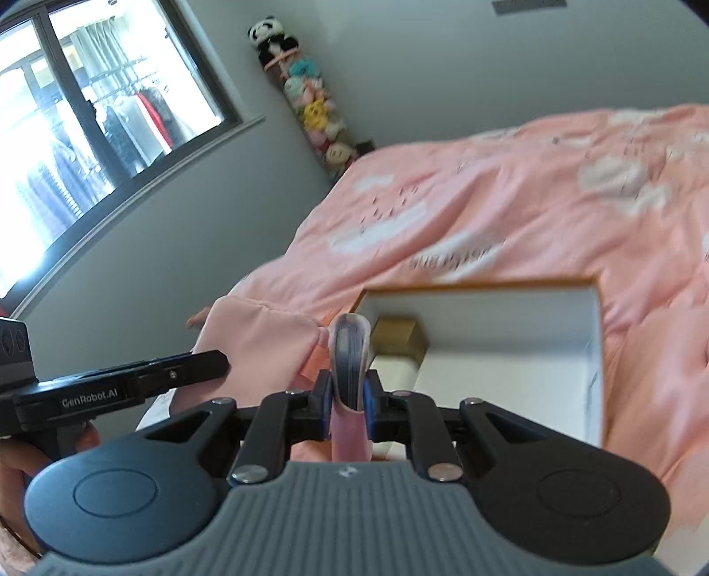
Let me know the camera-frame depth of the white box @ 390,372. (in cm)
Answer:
43.2
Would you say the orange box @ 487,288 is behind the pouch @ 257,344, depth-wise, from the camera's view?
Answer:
yes
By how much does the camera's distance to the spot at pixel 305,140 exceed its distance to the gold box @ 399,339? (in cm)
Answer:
156.2
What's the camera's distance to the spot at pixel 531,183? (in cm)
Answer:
48.6
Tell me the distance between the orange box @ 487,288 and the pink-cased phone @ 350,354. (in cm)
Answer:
28.3
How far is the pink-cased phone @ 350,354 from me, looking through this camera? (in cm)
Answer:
12.0
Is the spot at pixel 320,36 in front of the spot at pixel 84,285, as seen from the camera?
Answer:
no
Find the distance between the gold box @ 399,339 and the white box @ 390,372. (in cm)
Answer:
4.7
